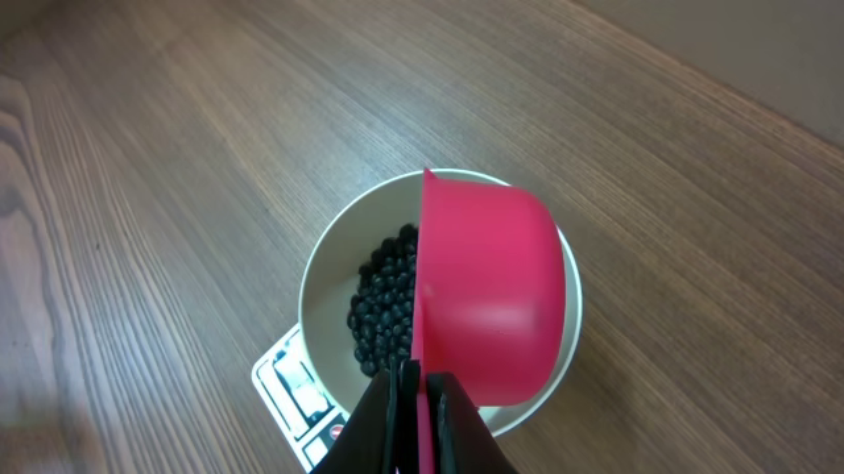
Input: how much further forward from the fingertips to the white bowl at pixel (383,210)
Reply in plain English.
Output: The fingertips would draw even with the white bowl at pixel (383,210) after a forward move of 8.2 inches.
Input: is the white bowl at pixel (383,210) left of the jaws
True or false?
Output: true
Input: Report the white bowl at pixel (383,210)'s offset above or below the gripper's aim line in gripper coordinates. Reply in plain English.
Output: The up/down move of the end effector in its own frame that lines it up with the white bowl at pixel (383,210) is 1.5 inches down.
